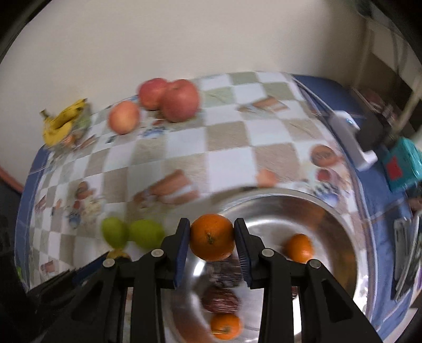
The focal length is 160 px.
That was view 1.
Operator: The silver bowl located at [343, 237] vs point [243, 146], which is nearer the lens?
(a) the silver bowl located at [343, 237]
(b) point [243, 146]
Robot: a
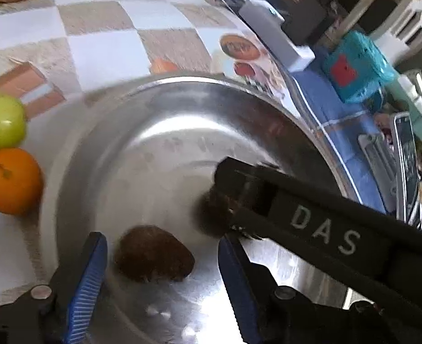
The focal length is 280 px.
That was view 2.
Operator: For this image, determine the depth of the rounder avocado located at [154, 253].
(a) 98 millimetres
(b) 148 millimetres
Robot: b
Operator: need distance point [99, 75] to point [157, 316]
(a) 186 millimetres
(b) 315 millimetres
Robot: a
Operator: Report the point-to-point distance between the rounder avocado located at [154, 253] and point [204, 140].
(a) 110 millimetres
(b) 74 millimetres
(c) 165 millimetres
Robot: a
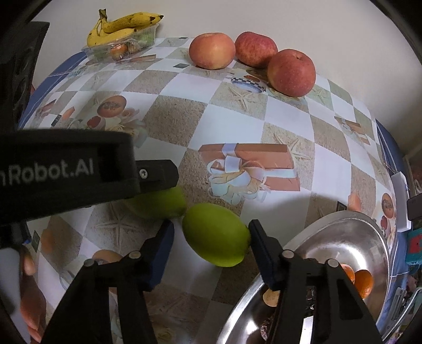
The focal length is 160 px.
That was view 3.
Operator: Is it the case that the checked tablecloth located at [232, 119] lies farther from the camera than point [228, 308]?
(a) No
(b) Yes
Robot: b
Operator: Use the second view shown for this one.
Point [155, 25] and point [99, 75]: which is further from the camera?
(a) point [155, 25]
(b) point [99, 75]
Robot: a
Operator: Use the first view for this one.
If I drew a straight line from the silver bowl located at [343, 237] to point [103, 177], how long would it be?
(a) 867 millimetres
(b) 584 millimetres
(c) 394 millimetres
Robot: c
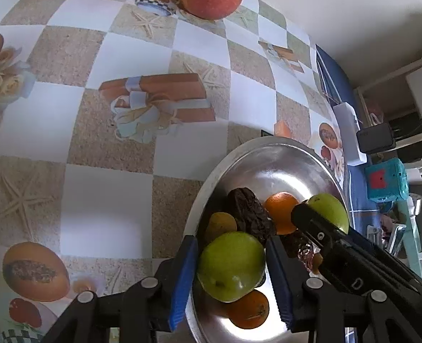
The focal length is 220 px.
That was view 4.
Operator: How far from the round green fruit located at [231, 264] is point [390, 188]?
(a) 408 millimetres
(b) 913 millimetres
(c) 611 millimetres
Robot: a
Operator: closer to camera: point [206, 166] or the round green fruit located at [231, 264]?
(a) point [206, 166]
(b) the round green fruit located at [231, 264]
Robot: b
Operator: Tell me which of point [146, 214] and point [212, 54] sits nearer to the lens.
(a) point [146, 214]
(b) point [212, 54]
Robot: a
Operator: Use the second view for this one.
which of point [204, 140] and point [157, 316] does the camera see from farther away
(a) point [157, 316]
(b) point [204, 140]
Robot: b
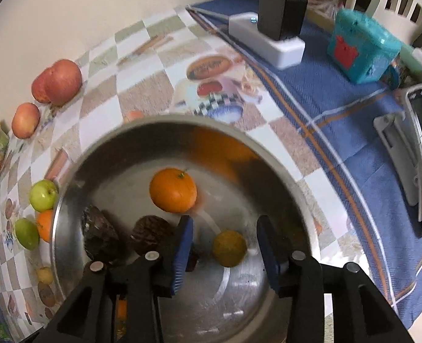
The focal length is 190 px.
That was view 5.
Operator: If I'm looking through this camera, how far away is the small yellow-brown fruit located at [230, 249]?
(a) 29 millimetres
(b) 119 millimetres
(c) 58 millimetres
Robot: b
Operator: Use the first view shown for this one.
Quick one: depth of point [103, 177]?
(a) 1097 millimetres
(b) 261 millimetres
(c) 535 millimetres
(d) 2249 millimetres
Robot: b
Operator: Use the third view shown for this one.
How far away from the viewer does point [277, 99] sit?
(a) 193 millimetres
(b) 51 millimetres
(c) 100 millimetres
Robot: a
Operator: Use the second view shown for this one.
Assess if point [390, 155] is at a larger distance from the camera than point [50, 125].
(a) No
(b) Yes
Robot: b
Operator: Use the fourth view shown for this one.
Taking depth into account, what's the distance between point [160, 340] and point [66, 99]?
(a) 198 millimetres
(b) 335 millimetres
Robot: a
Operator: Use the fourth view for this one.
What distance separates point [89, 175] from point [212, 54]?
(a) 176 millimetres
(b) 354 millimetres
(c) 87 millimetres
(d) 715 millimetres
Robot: a
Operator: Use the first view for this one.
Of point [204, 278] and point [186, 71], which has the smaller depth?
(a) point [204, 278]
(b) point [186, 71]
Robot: a
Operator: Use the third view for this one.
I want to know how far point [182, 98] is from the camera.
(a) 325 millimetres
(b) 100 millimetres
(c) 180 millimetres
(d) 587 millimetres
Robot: c
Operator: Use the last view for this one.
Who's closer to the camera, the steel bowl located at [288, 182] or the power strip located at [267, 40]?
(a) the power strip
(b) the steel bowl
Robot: b
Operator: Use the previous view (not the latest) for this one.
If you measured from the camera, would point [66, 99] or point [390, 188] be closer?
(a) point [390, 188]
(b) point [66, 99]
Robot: b
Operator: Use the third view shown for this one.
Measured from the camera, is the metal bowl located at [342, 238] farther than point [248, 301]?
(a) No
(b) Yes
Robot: b
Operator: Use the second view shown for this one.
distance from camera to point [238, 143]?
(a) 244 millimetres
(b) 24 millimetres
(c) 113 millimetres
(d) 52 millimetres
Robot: a
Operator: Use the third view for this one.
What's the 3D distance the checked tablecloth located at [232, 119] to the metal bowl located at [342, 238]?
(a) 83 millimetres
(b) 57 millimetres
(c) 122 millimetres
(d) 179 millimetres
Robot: d
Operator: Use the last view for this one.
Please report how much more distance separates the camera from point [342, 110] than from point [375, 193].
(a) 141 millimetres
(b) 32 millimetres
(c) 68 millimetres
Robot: b
